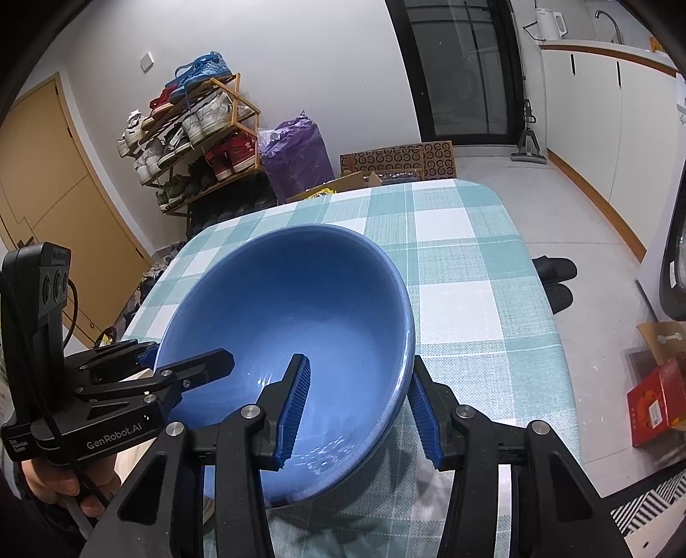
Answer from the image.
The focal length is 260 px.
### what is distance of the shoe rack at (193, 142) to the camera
75.9 centimetres

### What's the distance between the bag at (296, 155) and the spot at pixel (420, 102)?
106.4 centimetres

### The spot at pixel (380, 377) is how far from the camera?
14.5 centimetres

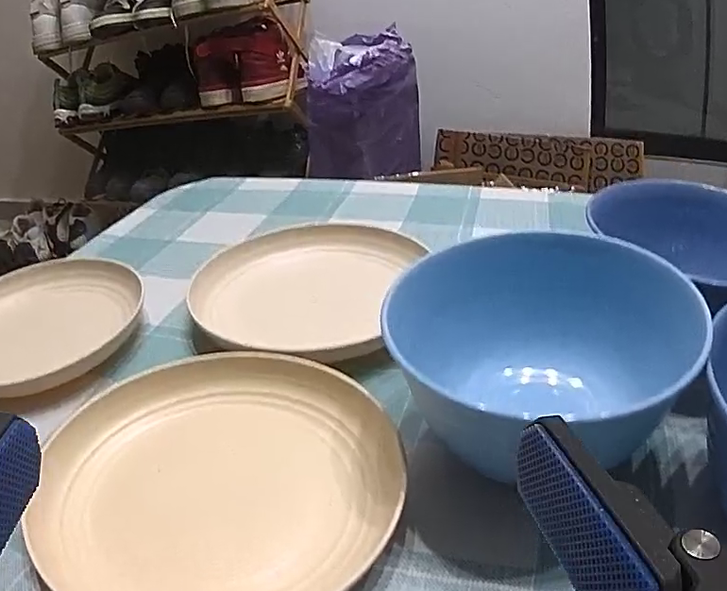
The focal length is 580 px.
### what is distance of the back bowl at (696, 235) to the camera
40.8 centimetres

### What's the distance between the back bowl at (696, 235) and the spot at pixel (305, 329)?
31.9 centimetres

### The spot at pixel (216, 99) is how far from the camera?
116.1 centimetres

